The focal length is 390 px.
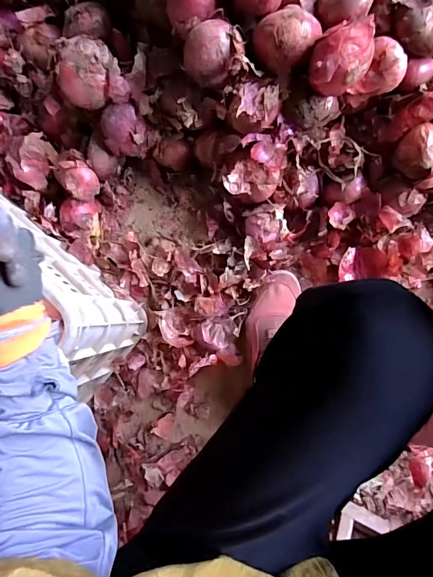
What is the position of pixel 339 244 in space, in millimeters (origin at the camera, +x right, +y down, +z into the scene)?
(217, -77, 685)

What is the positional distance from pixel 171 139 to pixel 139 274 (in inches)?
9.67

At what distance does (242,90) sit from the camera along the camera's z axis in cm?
54.4

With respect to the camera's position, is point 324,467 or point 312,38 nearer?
point 324,467

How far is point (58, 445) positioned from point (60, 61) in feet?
1.796

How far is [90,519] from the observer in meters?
0.333

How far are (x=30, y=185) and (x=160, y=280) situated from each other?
0.291 m

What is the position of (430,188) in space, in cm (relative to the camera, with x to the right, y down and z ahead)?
(33.9, -15.8, 61.4)

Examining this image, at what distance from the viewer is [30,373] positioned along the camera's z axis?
0.321m

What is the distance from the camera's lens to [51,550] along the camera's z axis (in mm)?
300

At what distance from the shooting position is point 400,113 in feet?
1.982

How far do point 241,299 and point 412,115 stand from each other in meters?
0.394

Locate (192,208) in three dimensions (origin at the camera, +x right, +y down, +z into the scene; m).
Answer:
(-0.044, -0.149, 0.719)

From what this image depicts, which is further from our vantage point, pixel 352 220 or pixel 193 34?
pixel 352 220

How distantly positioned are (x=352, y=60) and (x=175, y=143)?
0.995 feet

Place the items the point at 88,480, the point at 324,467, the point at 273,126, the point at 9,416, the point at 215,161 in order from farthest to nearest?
the point at 215,161 > the point at 273,126 > the point at 88,480 > the point at 9,416 > the point at 324,467

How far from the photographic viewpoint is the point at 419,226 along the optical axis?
0.662m

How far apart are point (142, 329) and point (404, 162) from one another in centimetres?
51.1

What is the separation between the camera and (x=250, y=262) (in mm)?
666

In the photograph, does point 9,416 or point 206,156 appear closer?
point 9,416

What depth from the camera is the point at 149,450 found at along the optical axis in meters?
0.703

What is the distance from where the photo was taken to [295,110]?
1.919 ft

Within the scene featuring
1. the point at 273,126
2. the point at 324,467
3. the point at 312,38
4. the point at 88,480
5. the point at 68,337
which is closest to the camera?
the point at 324,467
